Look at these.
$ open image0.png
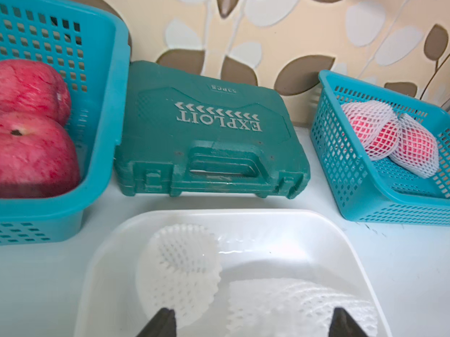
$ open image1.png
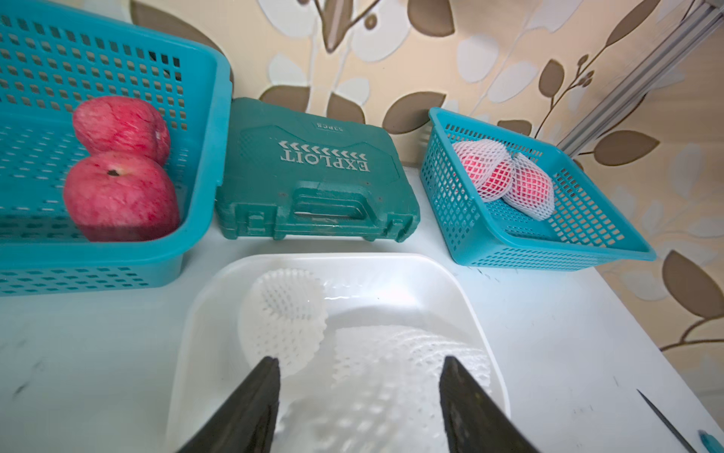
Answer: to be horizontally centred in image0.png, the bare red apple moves right.
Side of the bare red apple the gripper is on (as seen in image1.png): right
